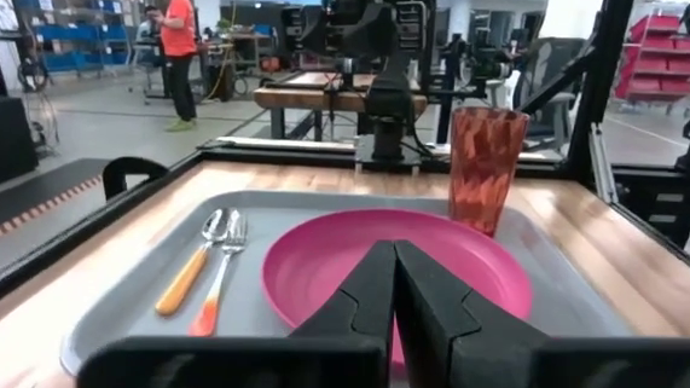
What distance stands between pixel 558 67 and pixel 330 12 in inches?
98.80

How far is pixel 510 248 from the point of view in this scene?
1.568 ft

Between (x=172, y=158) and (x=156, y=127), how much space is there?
114.7cm

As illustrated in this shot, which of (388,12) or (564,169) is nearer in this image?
(388,12)

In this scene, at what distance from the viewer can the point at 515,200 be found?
0.63 meters

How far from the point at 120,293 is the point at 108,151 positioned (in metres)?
3.56

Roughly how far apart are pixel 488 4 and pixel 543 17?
2.136 feet

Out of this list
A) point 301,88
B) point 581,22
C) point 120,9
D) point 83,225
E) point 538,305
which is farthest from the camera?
point 120,9

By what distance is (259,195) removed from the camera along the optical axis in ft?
1.89

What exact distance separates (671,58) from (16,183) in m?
6.98

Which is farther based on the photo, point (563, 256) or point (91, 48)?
point (91, 48)

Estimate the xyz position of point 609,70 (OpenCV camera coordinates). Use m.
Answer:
(0.449, -0.209, 0.639)

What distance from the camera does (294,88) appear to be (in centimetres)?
177.9

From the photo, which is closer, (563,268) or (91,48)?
(563,268)

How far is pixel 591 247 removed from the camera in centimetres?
48.7

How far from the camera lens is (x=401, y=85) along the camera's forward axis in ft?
2.27

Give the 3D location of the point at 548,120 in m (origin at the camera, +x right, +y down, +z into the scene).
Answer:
(1.322, -0.480, 2.482)

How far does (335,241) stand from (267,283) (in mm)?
129

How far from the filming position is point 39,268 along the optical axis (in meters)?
0.42

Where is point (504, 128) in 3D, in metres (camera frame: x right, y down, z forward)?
(0.180, -0.074, 0.433)

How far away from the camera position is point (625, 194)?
70.0 centimetres

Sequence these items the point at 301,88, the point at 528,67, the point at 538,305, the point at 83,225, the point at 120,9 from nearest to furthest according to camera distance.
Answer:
1. the point at 538,305
2. the point at 83,225
3. the point at 301,88
4. the point at 528,67
5. the point at 120,9

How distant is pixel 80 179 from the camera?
292.2 cm
